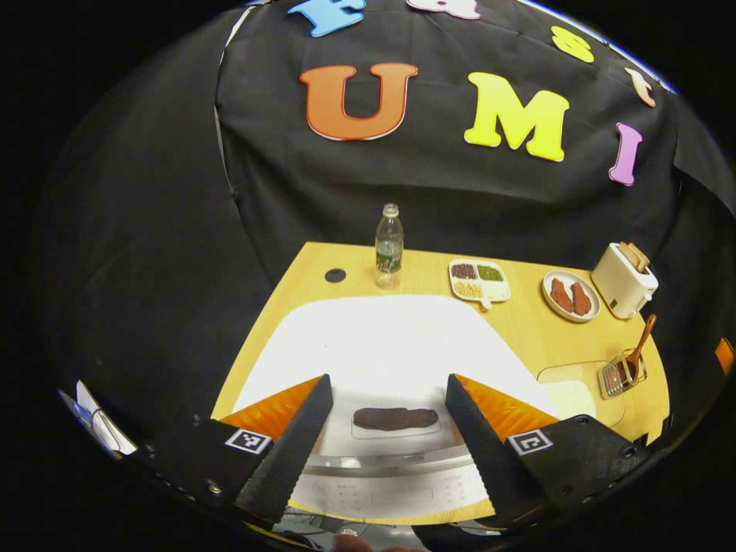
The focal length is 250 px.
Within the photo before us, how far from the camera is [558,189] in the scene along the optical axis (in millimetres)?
556

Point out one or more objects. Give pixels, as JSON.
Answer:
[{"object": "white rice cooker", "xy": [389, 345]}]

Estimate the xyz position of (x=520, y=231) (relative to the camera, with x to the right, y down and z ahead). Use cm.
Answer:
(49.9, -17.0, 68.7)

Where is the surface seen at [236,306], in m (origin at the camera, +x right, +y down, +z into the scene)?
(-0.481, 0.121, 0.794)

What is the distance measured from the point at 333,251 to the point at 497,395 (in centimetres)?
61.2

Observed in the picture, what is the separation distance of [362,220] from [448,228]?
27.3 centimetres

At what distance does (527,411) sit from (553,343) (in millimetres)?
448

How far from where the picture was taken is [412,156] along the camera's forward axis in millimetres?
588

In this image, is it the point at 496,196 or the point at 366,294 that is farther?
the point at 496,196

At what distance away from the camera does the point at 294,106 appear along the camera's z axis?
0.504 meters

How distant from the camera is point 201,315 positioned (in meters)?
0.653

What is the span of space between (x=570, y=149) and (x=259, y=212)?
3.375 feet

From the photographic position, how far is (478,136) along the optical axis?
518mm

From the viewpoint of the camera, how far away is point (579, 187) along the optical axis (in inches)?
20.35

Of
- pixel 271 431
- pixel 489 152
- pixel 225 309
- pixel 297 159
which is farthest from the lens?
pixel 225 309

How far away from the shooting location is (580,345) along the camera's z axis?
37.7cm

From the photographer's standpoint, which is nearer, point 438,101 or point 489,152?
point 438,101

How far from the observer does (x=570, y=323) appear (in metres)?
0.433
